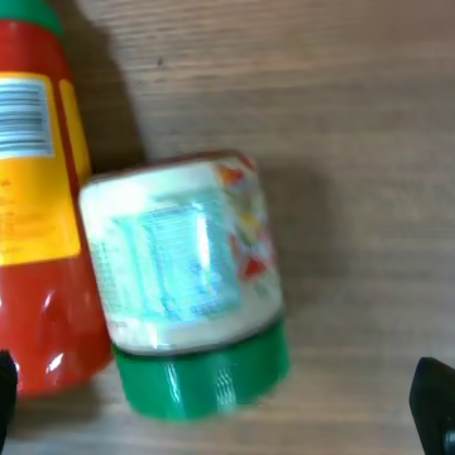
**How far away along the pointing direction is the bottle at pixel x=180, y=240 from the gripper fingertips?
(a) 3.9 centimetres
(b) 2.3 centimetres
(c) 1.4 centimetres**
a

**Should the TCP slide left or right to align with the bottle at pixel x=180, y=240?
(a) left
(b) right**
a

